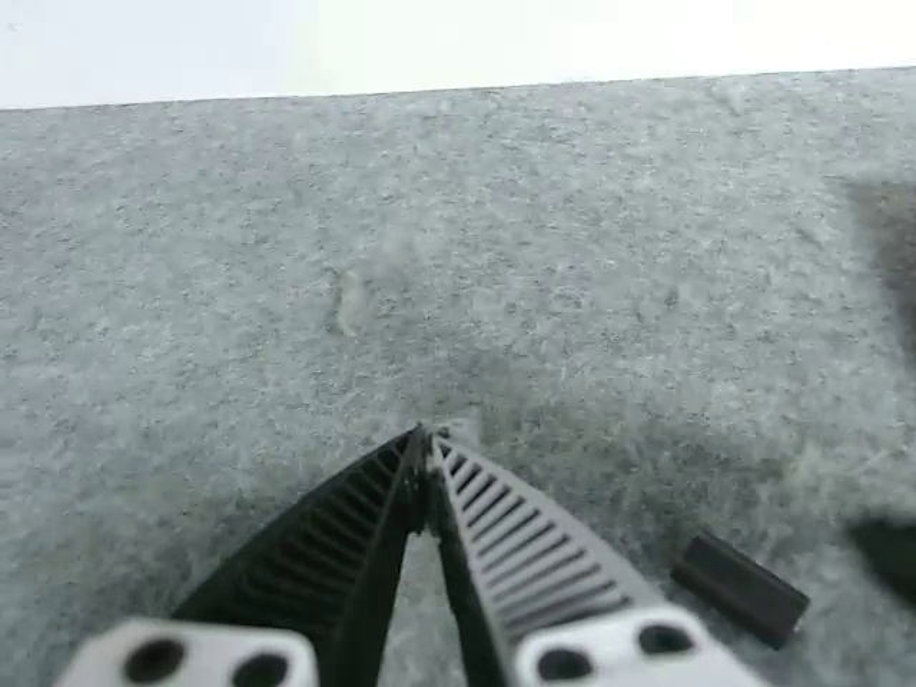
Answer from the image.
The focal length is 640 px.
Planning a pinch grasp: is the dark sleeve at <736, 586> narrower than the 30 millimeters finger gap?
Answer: yes
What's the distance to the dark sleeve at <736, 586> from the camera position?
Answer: approx. 7.1 inches
